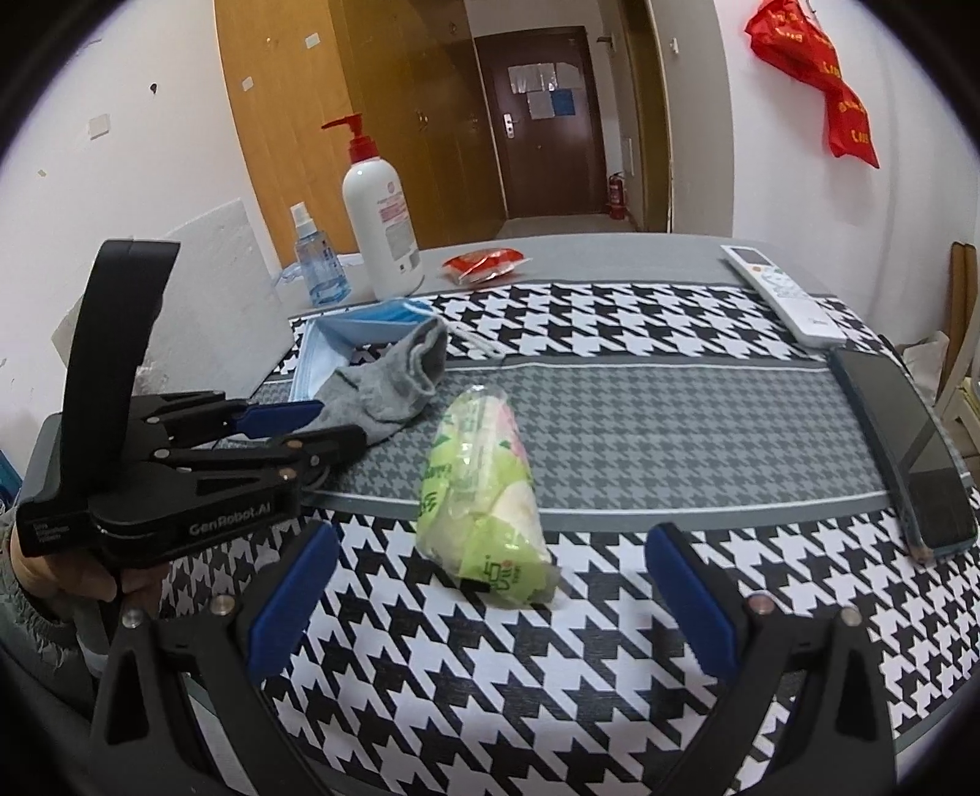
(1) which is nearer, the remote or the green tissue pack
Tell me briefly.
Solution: The green tissue pack is the nearer one.
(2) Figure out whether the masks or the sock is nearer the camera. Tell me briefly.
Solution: The nearer one is the sock.
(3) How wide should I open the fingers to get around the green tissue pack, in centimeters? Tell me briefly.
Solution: Best guess: 4.4 cm.
